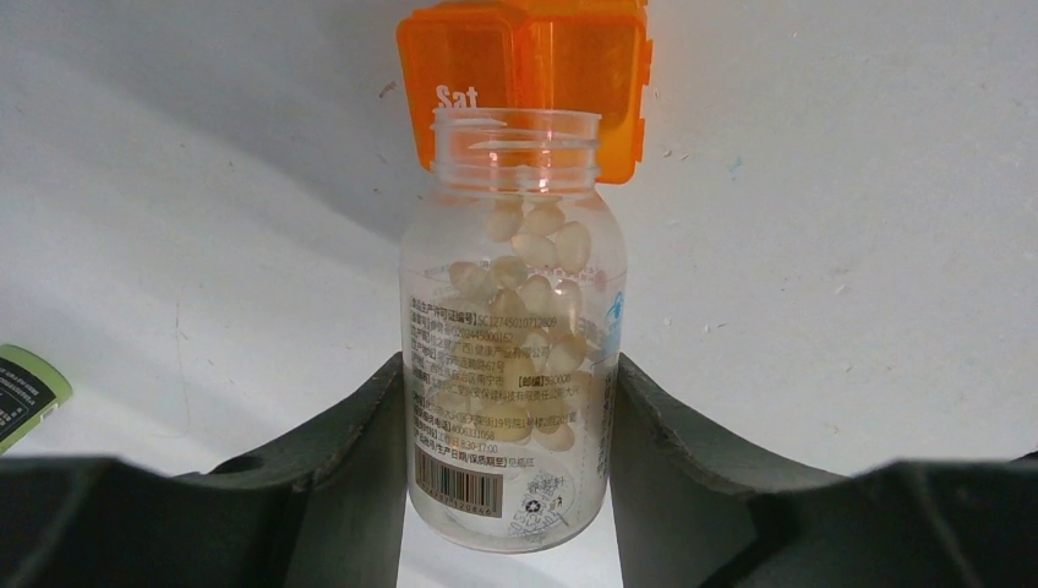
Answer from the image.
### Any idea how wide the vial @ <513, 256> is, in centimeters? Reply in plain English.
The estimated width of the vial @ <513, 256> is 4.5 cm.

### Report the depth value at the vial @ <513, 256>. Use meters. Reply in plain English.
The distance between the lens and the vial @ <513, 256> is 0.097 m.

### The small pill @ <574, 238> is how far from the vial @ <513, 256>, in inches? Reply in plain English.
The estimated distance from the small pill @ <574, 238> to the vial @ <513, 256> is 0.5 in.

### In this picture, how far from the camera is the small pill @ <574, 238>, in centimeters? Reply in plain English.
Seen from the camera, the small pill @ <574, 238> lies at a depth of 9.9 cm.

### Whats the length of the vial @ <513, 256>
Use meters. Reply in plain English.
Measured along its longest side, the vial @ <513, 256> is about 0.089 m.

